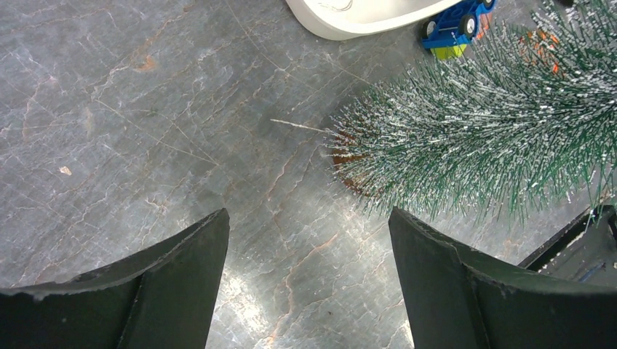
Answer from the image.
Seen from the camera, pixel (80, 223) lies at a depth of 12 inches.
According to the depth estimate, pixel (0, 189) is 11 inches from the camera.
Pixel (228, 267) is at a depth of 13 inches.
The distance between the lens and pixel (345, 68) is 15 inches.
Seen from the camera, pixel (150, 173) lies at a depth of 12 inches.
